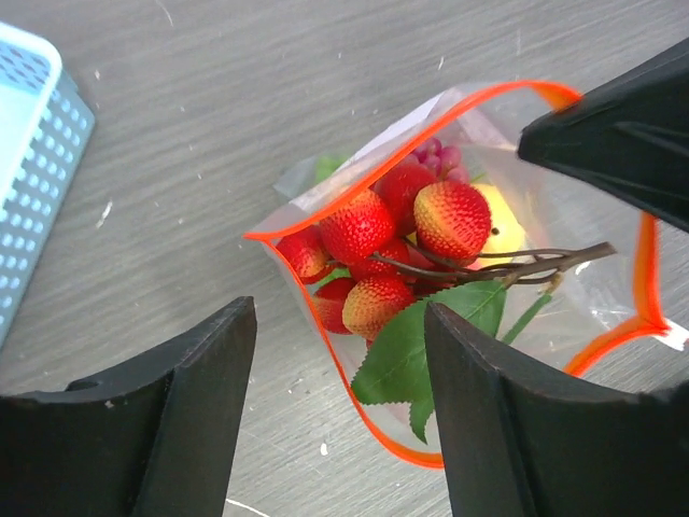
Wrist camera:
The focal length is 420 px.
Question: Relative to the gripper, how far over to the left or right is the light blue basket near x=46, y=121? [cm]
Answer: Something like 20.3 cm to the left.

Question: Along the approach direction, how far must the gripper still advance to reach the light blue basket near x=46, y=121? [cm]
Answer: About 17.4 cm, forward only.

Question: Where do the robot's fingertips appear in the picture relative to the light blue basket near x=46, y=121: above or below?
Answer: The robot's fingertips appear below the light blue basket near x=46, y=121 in the picture.

